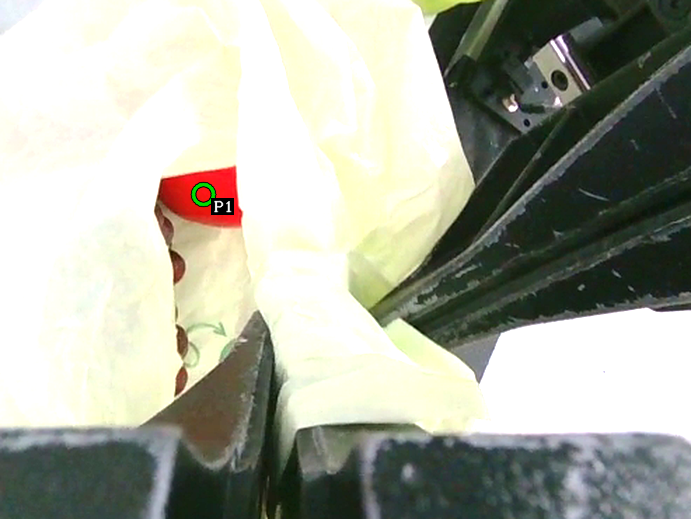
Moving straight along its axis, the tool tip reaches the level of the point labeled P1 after 14.7 centimeters.
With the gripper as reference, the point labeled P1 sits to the left.
